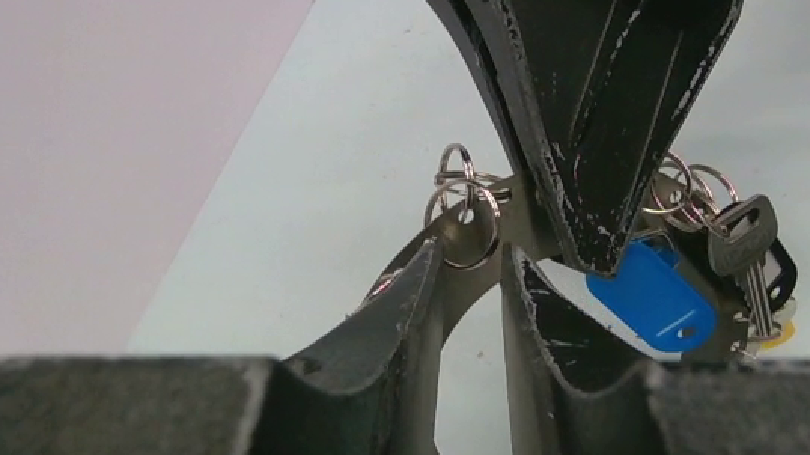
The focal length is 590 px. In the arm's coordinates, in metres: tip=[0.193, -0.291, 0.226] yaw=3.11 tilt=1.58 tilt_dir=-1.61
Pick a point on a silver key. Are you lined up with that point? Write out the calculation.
Silver key: at (741, 235)
Going straight down, the gripper lands at: (699, 453)
Gap right in the picture ≈ 0.058 m
Gap up in the picture ≈ 0.023 m
Picture right, in the arm's axes = (cos(yaw), sin(yaw)) = (cos(3.11), sin(3.11)) = (-1.000, 0.032)
Picture up, in the arm's axes = (-sin(yaw), cos(yaw)) = (-0.032, -1.000)
Move = gap right * picture right + gap up * picture up = 0.058 * (-1.000, 0.032) + 0.023 * (-0.032, -1.000) = (-0.059, -0.021) m
Goal = tip + move = (0.193, -0.291) + (-0.059, -0.021) = (0.134, -0.312) m
Length of the move = sqrt((-0.059)^2 + (-0.021)^2) = 0.063 m
Lined up (within 0.02 m)? 0.063 >= 0.02, so no
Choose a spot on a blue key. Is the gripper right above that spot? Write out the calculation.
Blue key: at (648, 296)
Going straight down, the gripper lands at: (699, 453)
Gap right in the picture ≈ 0.026 m, ignoring height (the point only appears left of the landing spot because of the viewpoint)
Gap up in the picture ≈ 0.011 m
Picture right, in the arm's axes = (cos(yaw), sin(yaw)) = (cos(3.11), sin(3.11)) = (-1.000, 0.032)
Picture up, in the arm's axes = (-sin(yaw), cos(yaw)) = (-0.032, -1.000)
Move = gap right * picture right + gap up * picture up = 0.026 * (-1.000, 0.032) + 0.011 * (-0.032, -1.000) = (-0.026, -0.010) m
Goal = tip + move = (0.193, -0.291) + (-0.026, -0.010) = (0.167, -0.301) m
Length of the move = sqrt((-0.026)^2 + (-0.010)^2) = 0.028 m
Lined up (within 0.02 m)? 0.028 >= 0.02, so no
